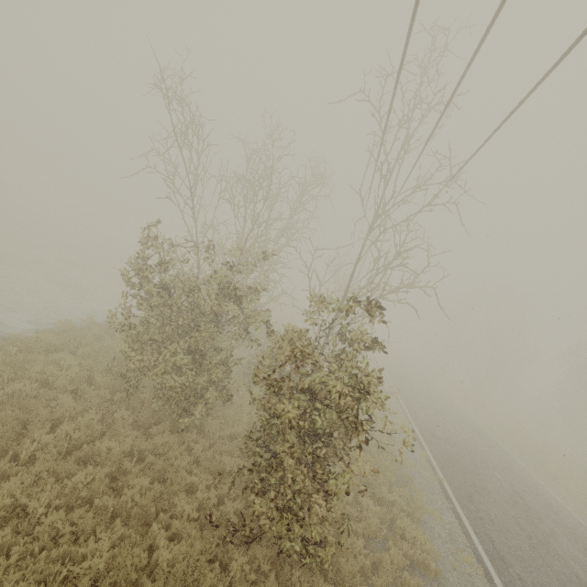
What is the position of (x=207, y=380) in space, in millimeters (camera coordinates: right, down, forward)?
(-2520, 2547, 8625)

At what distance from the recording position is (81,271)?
23.3 metres

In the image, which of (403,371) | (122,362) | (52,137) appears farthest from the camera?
(52,137)

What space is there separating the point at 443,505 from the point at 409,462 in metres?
2.02

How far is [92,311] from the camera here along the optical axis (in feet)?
52.2

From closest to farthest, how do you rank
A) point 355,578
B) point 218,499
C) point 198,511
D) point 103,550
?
point 103,550
point 355,578
point 198,511
point 218,499

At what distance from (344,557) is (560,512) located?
13758mm

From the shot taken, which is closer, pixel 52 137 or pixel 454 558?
pixel 454 558

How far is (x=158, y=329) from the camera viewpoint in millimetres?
8258

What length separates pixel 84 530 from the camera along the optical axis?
522cm

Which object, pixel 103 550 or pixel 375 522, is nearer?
pixel 103 550

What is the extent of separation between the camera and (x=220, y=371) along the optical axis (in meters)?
8.77

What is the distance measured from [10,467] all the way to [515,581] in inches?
491

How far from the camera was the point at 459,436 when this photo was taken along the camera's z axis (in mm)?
17938

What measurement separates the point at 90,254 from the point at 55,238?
5.06 metres

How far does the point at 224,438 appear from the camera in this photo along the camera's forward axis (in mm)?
9195

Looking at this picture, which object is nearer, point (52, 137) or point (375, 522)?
point (375, 522)

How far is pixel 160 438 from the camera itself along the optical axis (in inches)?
301

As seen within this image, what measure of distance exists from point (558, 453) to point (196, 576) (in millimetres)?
30371
